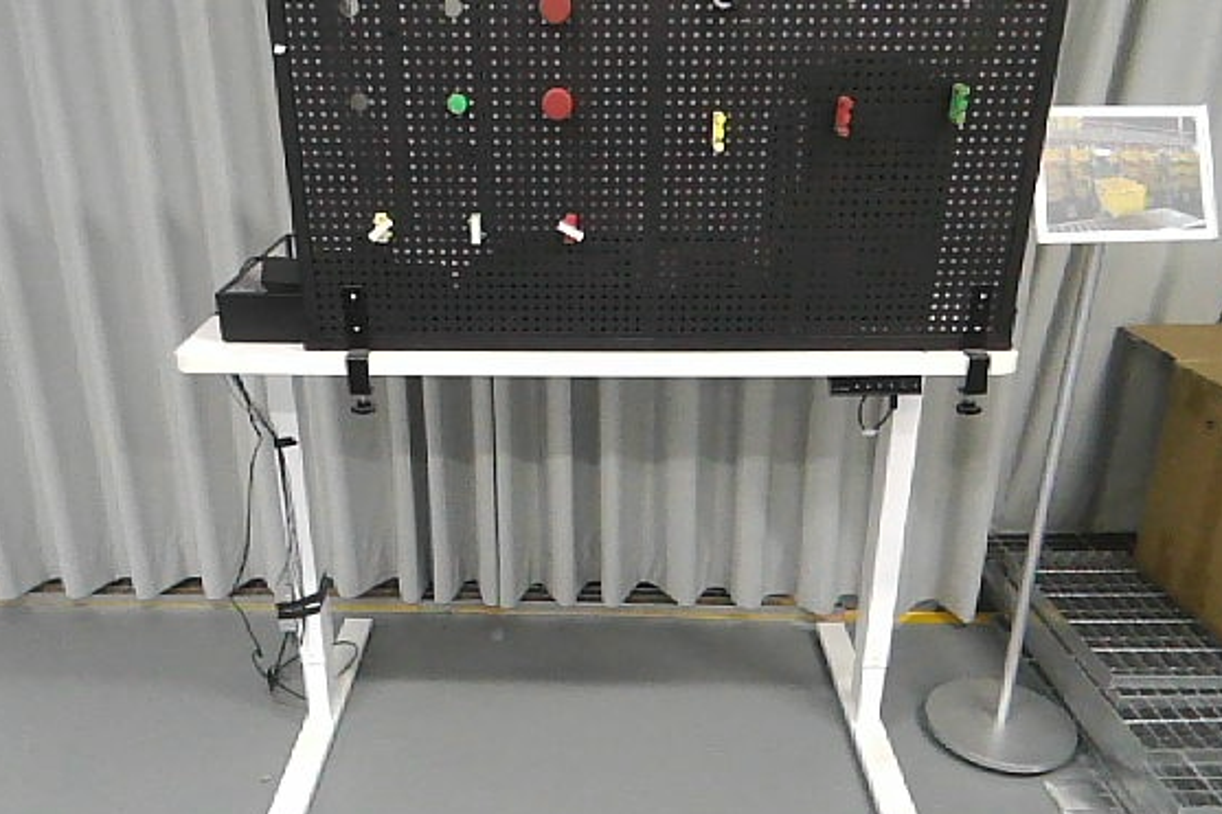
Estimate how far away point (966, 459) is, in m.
2.317
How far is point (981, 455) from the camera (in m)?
2.287
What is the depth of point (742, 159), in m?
1.401
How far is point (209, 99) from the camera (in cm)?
208.4
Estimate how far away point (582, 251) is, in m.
1.467
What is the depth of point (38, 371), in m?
2.320
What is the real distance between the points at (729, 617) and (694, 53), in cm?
137.9
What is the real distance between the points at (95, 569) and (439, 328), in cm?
140.6
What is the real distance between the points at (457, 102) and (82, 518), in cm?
156.5
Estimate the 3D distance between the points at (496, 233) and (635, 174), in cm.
19.9
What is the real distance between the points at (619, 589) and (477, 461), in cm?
43.2
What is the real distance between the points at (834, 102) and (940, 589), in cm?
135.1
